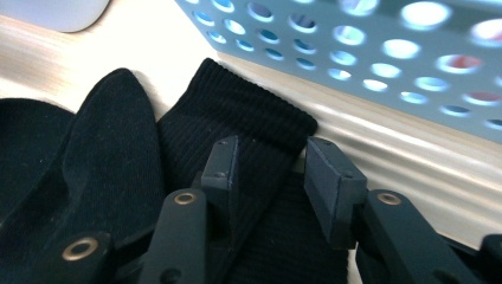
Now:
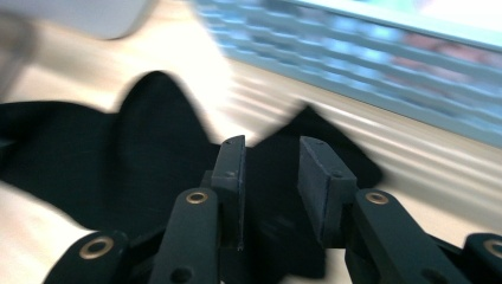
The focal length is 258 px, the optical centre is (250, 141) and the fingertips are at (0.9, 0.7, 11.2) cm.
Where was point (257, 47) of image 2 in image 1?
[249, 38]
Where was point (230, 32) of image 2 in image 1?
[217, 20]
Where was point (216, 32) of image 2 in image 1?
[202, 21]
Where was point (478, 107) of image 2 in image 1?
out of view
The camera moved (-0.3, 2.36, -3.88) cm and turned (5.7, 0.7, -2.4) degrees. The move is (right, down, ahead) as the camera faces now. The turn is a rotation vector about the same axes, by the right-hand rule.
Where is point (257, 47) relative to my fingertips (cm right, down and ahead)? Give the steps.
Same point in image 1: (249, 38)
Lens distortion: small
With the camera's turn undone = (249, 38) rotated by (-5.7, -0.7, 2.4) degrees = (250, 67)
Disparity in y = 67 - 47 = 20 px
Pixels from centre = 67 - 141 = -74 px
Depth = (focal length * move down - pixels from centre * move ahead) / disparity = (258 * 2.36 - (-74) * (-3.88)) / 20 = (608.88 - 287.12) / 20 = 321.76 / 20 = 16.1 cm
Right of the camera = (x - centre x) * depth / focal length = (257 - 250) * 16.1 / 258 = 0.4 cm
Down from the camera = (y - centre y) * depth / focal length = (47 - 141) * 16.1 / 258 = -5.9 cm
Offset = (right, down, depth) - fingertips = (0.4, -5.9, 16.1) - (0.9, 0.7, 11.2) = (-0.5, -6.6, 4.9) cm
Would the fingertips close on that exact spot? no
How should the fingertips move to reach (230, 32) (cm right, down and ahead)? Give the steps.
Same point in image 1: (217, 20)
Lens distortion: small
With the camera's turn undone = (217, 20) rotated by (-5.7, -0.7, 2.4) degrees = (220, 49)
Disparity in y = 49 - 32 = 17 px
Pixels from centre = 49 - 141 = -92 px
Depth = (focal length * move down - pixels from centre * move ahead) / disparity = (258 * 2.36 - (-92) * (-3.88)) / 17 = (608.88 - 356.96) / 17 = 251.92 / 17 = 14.8 cm
Right of the camera = (x - centre x) * depth / focal length = (230 - 250) * 14.8 / 258 = -1.1 cm
Down from the camera = (y - centre y) * depth / focal length = (32 - 141) * 14.8 / 258 = -6.3 cm
Offset = (right, down, depth) - fingertips = (-1.1, -6.3, 14.8) - (0.9, 0.7, 11.2) = (-2.0, -7.0, 3.6) cm
Would the fingertips close on that exact spot? no
